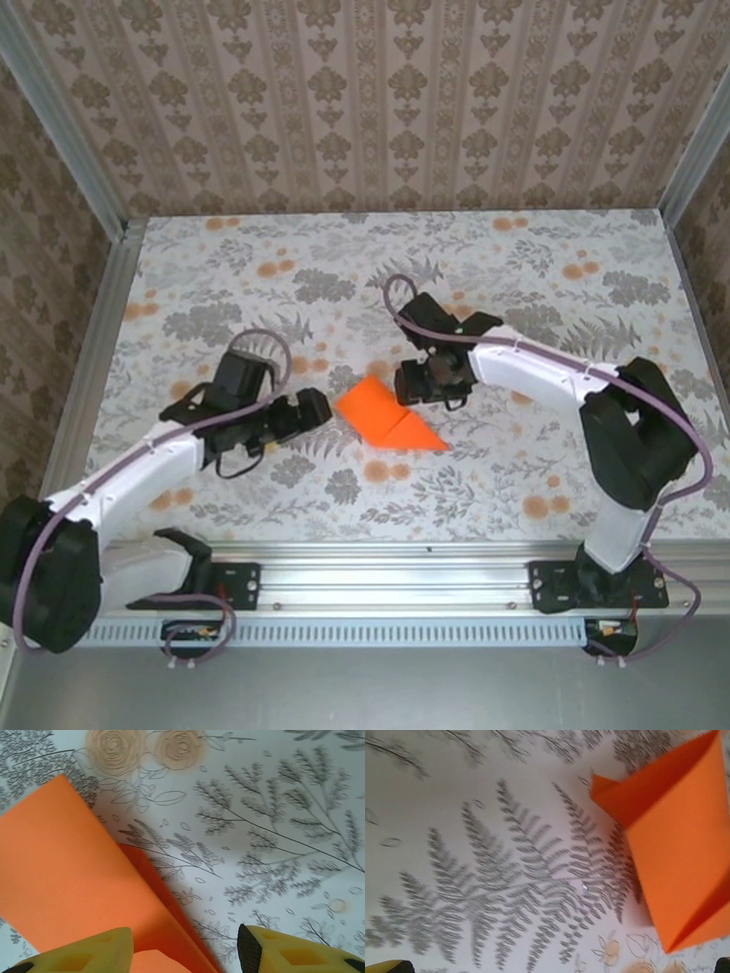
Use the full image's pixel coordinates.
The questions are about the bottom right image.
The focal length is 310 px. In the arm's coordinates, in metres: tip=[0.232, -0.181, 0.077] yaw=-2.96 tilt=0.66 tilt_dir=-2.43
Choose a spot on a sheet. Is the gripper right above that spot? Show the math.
Sheet: pixel (682, 851)
Spot straight below the gripper: (488, 917)
Error right in the picture ≈ 0.097 m
Error up in the picture ≈ 0.027 m
Picture right, in the arm's axes = (cos(yaw), sin(yaw)) = (cos(-2.96), sin(-2.96)) = (-0.984, -0.181)
Picture up, in the arm's axes = (-sin(yaw), cos(yaw)) = (0.181, -0.984)
Move = error right * picture right + error up * picture up = 0.097 * (-0.984, -0.181) + 0.027 * (0.181, -0.984) = (-0.091, -0.044) m
Target = tip + move = (0.232, -0.181) + (-0.091, -0.044) = (0.141, -0.225) m
Length of the move = sqrt((-0.091)^2 + (-0.044)^2) = 0.101 m
Lined up (within 0.02 m)? 0.101 >= 0.02, so no
